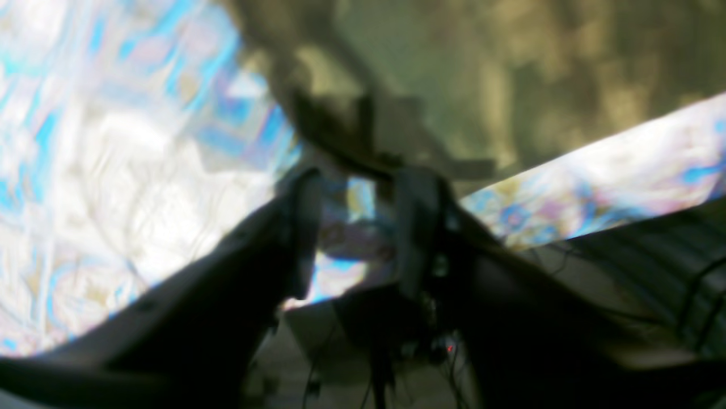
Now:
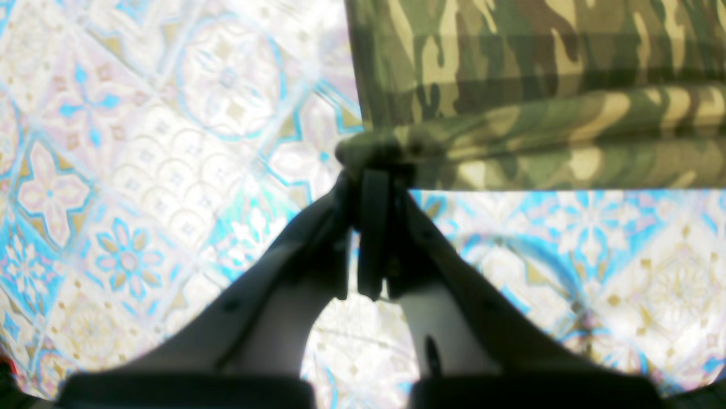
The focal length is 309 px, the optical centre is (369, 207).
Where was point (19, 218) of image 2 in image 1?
out of view
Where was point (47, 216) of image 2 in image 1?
out of view
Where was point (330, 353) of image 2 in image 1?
[155, 259]
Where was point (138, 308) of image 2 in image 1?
out of view
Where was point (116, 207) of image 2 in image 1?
out of view
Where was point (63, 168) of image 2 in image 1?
out of view
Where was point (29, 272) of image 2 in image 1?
out of view
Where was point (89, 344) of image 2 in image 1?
out of view
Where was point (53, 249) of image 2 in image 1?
out of view
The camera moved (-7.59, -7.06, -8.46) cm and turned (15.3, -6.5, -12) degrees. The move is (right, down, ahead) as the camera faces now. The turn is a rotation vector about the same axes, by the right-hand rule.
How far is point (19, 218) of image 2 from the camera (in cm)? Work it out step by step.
In image 1: out of view, so can't triangulate
Depth ≈ 27.5 cm
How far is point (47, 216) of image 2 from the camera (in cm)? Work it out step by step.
In image 1: out of view, so can't triangulate
Depth ≈ 27.0 cm
